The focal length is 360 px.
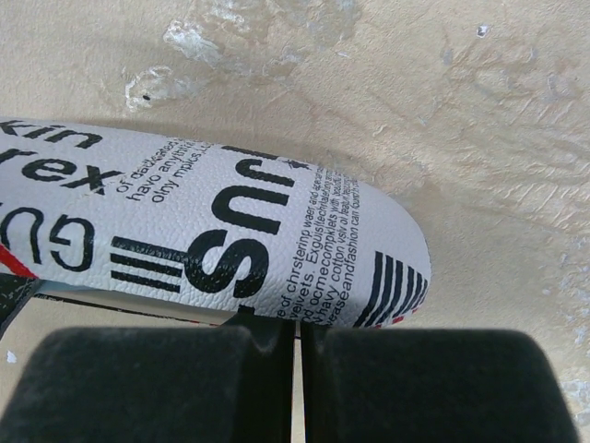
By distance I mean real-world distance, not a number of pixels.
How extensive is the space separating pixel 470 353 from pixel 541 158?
5.37 inches

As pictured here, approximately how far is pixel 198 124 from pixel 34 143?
0.193 ft

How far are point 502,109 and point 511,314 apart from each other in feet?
0.29

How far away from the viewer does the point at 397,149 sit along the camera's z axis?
0.14 m

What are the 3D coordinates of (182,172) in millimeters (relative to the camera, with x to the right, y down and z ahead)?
(-29, -13, 90)

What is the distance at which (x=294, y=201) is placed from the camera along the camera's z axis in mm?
89

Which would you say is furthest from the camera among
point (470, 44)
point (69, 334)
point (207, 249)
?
point (470, 44)

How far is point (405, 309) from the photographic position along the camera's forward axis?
90 mm

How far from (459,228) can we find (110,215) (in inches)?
5.03

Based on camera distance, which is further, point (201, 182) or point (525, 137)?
point (525, 137)

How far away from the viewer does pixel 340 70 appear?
132mm

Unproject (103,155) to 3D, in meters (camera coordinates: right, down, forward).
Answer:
(-0.050, -0.018, 0.091)

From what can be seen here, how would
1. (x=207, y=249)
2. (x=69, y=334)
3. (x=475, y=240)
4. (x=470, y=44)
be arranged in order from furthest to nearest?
(x=475, y=240)
(x=470, y=44)
(x=207, y=249)
(x=69, y=334)

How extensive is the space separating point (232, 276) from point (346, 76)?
9.2cm

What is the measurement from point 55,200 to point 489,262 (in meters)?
0.15

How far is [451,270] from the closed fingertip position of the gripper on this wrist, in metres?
0.07

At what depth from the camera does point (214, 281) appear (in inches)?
3.01

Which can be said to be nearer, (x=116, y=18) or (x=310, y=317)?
(x=310, y=317)

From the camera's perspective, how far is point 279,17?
0.418 ft

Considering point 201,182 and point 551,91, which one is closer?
point 201,182

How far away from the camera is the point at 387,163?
14.1 centimetres

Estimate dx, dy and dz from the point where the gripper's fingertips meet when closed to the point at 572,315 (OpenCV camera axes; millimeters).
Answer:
(121, 23, 8)

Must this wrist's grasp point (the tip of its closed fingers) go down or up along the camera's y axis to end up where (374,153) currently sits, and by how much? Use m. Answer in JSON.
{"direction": "up", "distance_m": 0.044}

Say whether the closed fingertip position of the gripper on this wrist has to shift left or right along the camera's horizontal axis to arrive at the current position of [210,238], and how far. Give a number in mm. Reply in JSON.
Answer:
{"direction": "left", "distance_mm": 18}

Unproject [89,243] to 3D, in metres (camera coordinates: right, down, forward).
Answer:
(-0.043, 0.003, 0.073)

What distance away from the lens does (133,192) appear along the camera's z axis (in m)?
0.08

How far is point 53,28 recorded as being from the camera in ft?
0.43
